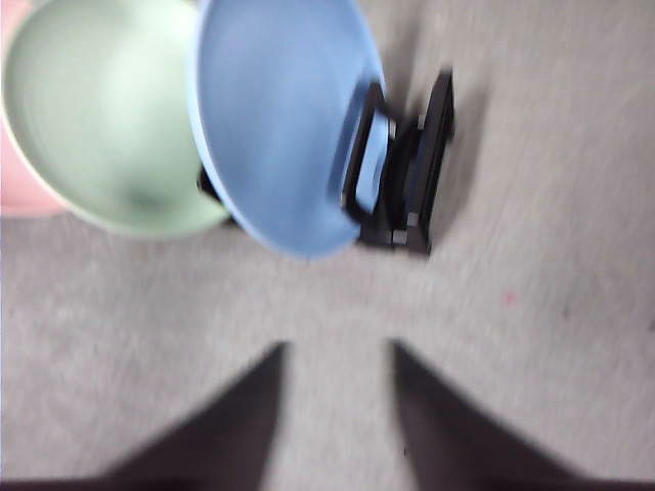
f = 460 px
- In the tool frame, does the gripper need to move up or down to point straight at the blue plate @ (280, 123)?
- Up.
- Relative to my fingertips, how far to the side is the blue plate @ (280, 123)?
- Left: 3.7 cm.
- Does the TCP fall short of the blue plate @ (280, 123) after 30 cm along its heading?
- Nope.
